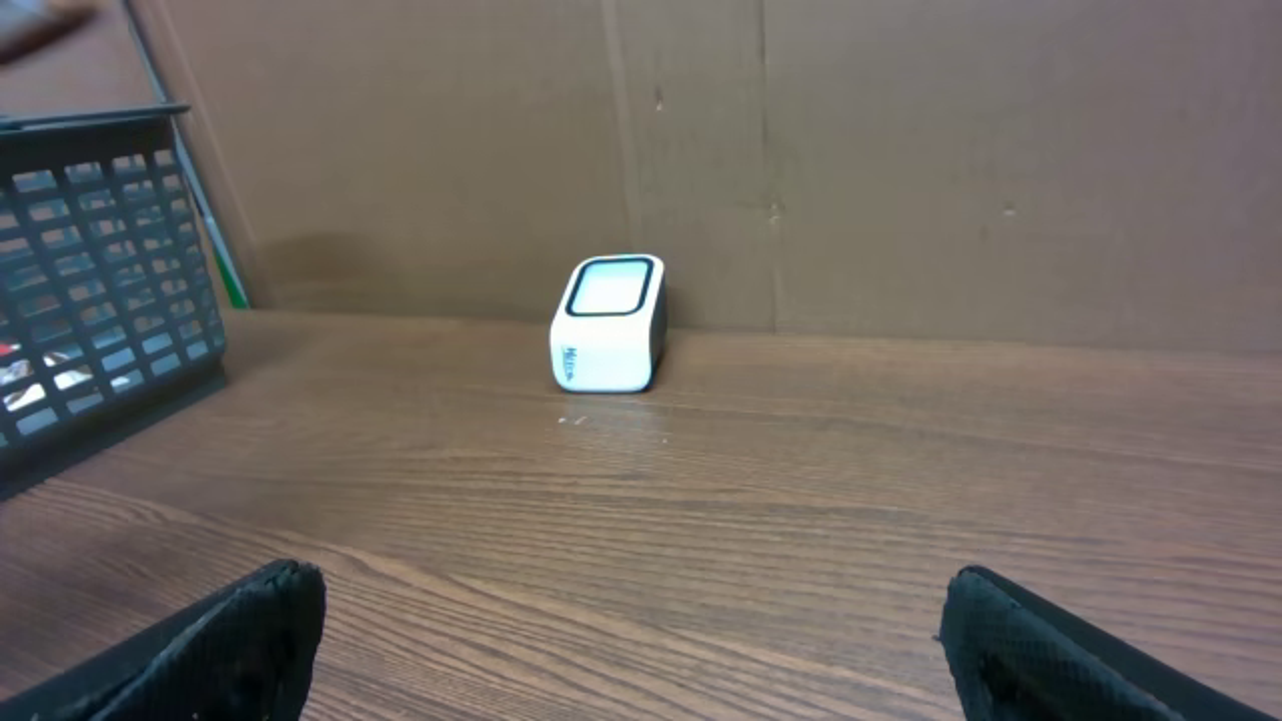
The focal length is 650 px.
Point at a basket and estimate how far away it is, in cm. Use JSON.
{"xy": [109, 307], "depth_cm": 57.0}
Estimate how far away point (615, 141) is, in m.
0.626
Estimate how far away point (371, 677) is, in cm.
32.2
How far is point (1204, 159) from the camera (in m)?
0.457
